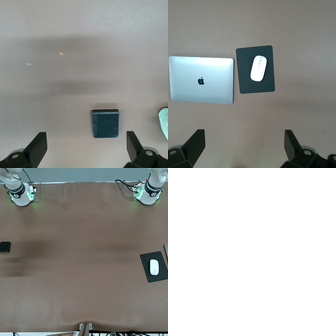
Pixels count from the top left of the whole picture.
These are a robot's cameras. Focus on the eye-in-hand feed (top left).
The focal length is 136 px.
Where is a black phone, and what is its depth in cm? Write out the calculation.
Location: (105, 123)
Opposite edges: (92, 123), (119, 123)
Apparent span = 119 - 92 = 27 px
True span ≈ 7.1 cm
Distance from the camera = focal length · true span / apparent span = 136 · 7.1 / 27 = 35.8 cm
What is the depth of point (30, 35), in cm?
29.7
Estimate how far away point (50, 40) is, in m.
0.30
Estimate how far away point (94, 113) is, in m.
0.35
